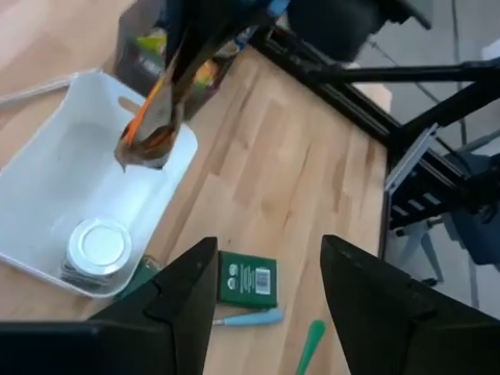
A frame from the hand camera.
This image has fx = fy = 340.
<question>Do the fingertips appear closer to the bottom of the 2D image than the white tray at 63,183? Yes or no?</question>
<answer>Yes</answer>
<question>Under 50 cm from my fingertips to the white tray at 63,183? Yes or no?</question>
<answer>Yes</answer>
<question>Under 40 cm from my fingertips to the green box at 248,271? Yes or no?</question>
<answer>Yes</answer>
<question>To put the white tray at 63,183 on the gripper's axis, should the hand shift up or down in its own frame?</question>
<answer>Down</answer>
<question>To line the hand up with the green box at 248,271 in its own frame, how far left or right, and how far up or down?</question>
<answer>Left 0.2 cm; down 16.9 cm</answer>
